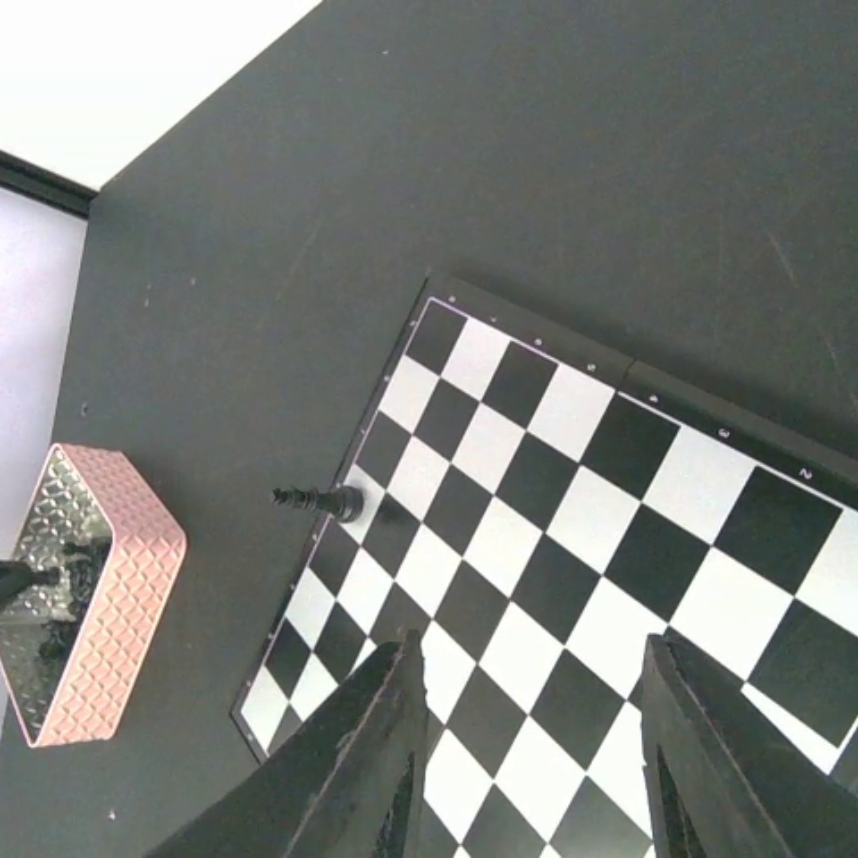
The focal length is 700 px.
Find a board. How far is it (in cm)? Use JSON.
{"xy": [569, 504], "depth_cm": 27.8}
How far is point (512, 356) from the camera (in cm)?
31.3
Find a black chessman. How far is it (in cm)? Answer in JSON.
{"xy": [344, 501], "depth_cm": 35.2}
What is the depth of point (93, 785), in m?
0.515
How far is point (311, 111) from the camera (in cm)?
50.7
